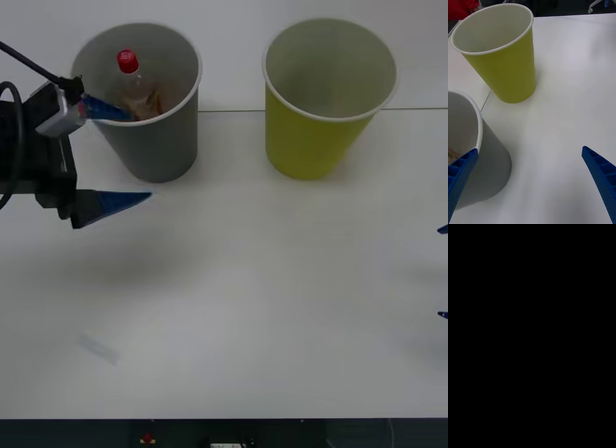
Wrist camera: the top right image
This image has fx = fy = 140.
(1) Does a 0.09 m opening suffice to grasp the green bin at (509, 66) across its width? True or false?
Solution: false
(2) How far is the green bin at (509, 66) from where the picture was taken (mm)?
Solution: 332 mm
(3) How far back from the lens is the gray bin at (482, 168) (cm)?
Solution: 21.3 cm
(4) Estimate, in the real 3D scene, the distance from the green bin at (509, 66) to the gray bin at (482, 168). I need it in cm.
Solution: 23.2 cm
